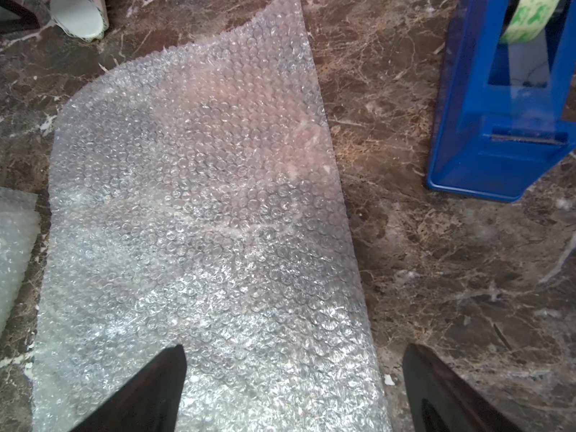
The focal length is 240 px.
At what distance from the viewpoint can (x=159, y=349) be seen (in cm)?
20.2

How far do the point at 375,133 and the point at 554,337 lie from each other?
0.179m

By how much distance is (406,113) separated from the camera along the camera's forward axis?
0.210 m

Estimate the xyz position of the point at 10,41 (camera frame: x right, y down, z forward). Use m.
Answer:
(-0.404, -0.237, 0.362)

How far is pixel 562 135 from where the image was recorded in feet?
0.396

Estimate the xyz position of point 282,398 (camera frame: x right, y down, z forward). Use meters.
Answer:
(-0.004, 0.125, 0.174)

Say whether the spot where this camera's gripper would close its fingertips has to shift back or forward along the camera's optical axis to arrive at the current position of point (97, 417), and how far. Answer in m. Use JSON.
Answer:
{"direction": "back", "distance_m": 0.033}

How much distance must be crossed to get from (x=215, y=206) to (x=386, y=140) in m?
0.162

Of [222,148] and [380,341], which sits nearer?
[380,341]

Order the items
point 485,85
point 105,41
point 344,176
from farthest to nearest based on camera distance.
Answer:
1. point 105,41
2. point 344,176
3. point 485,85

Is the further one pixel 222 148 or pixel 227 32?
pixel 227 32

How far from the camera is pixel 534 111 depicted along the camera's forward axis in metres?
0.134

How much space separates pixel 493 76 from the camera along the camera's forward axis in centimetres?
15.0

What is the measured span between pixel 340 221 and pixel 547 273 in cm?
14.2

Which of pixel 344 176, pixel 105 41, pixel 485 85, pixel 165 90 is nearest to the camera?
pixel 485 85

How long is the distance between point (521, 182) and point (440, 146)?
0.052m

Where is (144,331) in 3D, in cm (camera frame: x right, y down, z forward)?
(-12.5, 9.4, 20.9)

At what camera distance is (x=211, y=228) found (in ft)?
0.724

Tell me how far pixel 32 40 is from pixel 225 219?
409 mm

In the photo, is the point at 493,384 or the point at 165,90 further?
the point at 165,90

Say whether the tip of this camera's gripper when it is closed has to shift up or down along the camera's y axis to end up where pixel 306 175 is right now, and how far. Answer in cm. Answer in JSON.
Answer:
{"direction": "up", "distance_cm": 8.6}

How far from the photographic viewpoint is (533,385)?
0.485ft

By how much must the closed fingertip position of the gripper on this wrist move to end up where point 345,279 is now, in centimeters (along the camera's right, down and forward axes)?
(4.1, -0.8, 8.5)

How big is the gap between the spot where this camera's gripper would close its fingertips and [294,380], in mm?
102

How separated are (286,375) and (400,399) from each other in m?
0.080

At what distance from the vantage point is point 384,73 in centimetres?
22.4

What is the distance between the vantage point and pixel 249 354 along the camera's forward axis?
0.187 m
